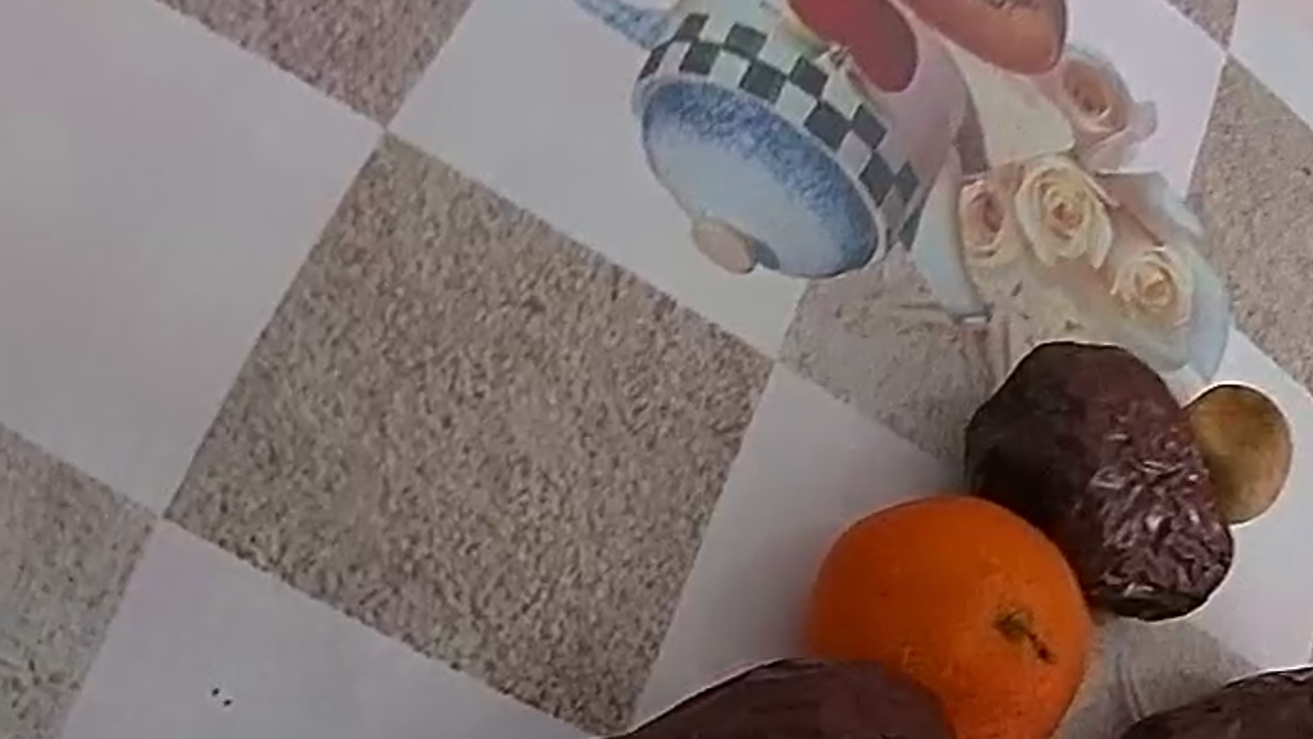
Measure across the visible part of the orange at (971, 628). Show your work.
Physical size: about 3.7 cm
Edges: (846, 530), (1069, 705)
Size in pixels = sqrt((1069 - 846)^2 + (705 - 530)^2) = 283 px
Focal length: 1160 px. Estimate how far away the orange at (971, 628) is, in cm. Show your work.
Depth = focal length * physical size / size in pixels = 1160 * 3.7 / 283 = 15.2 cm
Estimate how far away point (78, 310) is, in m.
0.13
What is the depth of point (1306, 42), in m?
0.25
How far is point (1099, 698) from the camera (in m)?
0.19
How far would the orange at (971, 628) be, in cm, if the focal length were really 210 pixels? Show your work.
Depth = focal length * physical size / size in pixels = 210 * 3.7 / 283 = 2.7 cm
